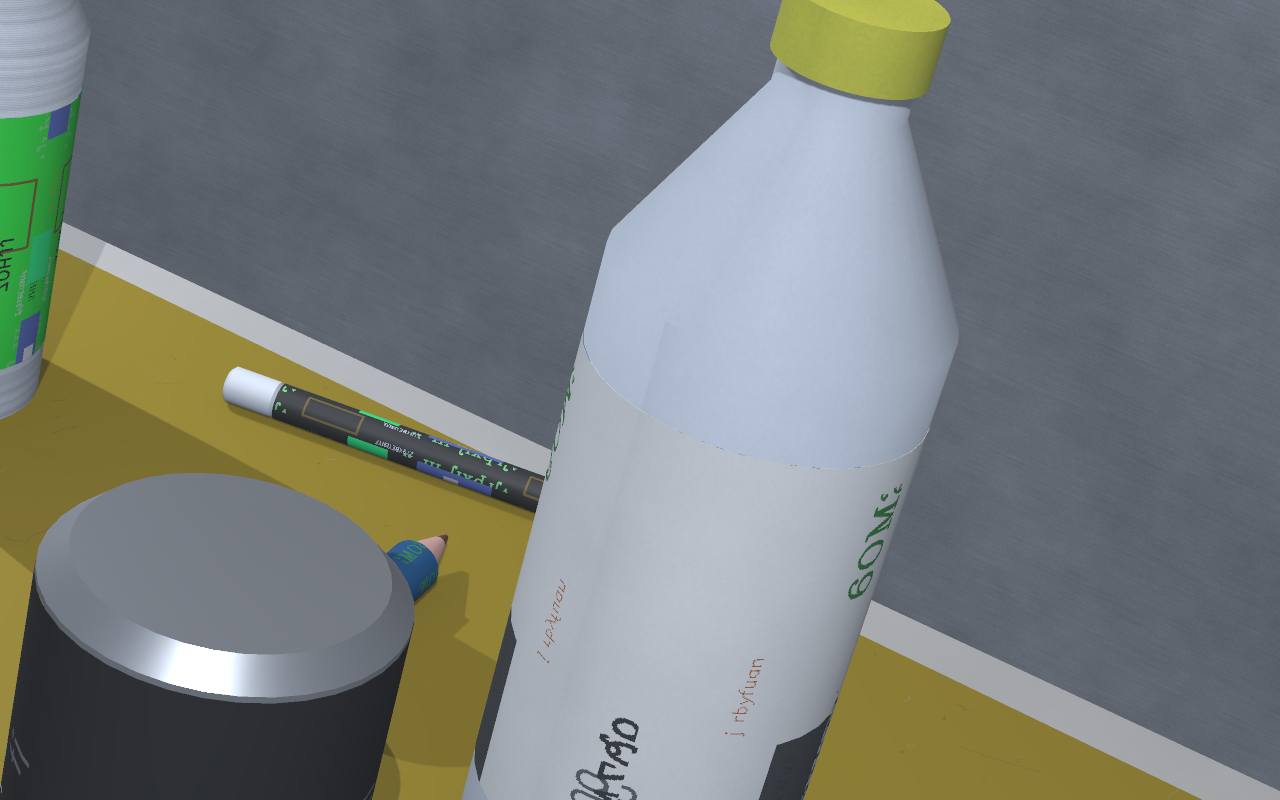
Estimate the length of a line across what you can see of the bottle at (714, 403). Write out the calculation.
True size ≈ 6.8 cm
Opposite edges: (573, 367), (919, 457)
Size in the image = √((919 - 573)² + (457 - 367)²) = 358 px
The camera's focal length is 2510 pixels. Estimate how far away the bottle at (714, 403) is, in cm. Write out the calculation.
Depth = focal length × true size / size in the image = 2510 × 6.8 / 358 = 47.7 cm
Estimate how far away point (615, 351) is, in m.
0.46
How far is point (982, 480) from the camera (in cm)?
100.4
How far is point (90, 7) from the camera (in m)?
1.12
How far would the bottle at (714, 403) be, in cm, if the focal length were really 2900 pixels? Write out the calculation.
Depth = focal length × true size / size in the image = 2900 × 6.8 / 358 = 55.1 cm
